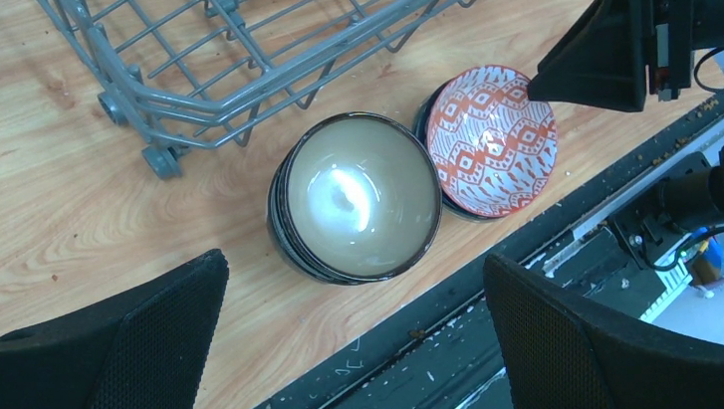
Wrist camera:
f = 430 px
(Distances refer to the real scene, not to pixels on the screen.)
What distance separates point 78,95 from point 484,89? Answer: 31.6 cm
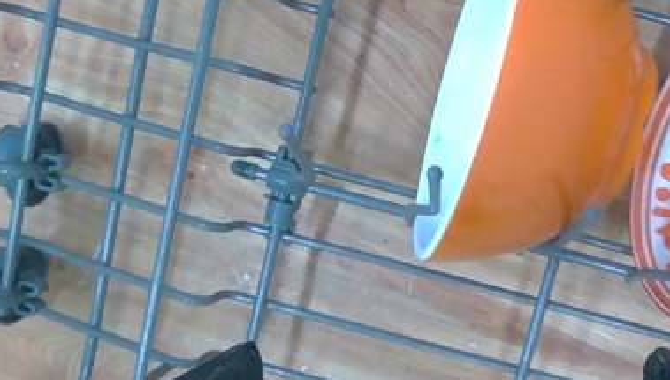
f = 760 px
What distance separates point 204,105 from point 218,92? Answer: 0.8 cm
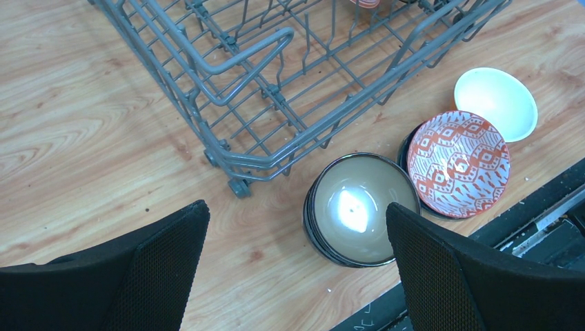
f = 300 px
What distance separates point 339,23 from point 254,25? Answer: 14.1 cm
